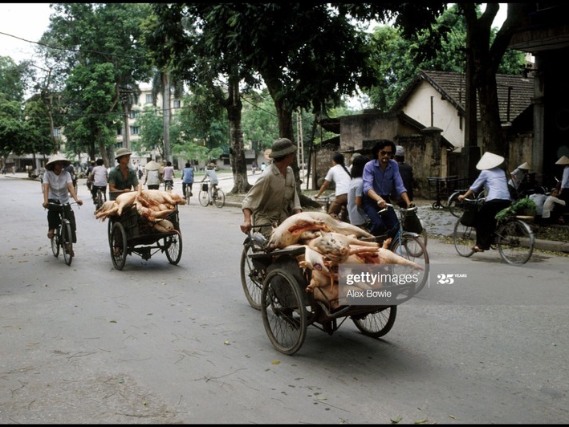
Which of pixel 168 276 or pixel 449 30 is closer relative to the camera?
pixel 168 276

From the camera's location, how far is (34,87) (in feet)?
169

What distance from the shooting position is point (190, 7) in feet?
59.7

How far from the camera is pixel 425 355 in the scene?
186 inches

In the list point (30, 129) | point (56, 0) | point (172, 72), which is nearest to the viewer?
point (56, 0)

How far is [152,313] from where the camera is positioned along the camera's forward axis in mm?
6121

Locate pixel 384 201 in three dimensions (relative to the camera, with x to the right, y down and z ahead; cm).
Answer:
(117, -14, 677)

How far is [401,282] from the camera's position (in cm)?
452

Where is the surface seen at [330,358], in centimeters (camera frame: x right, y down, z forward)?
(37, 117, 465)

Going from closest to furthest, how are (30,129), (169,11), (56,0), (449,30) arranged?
(56,0) → (449,30) → (169,11) → (30,129)

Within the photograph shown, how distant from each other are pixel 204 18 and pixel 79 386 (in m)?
15.7

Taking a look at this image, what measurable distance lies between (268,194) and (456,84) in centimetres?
2728

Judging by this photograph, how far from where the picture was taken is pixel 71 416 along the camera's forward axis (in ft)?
11.8

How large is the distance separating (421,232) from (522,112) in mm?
18225

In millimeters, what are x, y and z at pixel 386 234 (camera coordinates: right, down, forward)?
(1232, 257, 6976)

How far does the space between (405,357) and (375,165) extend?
3.13 m

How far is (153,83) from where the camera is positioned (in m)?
50.6

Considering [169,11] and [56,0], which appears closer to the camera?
[56,0]

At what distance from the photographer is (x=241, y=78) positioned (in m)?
20.7

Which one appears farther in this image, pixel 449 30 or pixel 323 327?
pixel 449 30

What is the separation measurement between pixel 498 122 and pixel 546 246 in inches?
154

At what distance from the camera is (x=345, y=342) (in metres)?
5.08

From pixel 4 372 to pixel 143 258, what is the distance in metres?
4.54
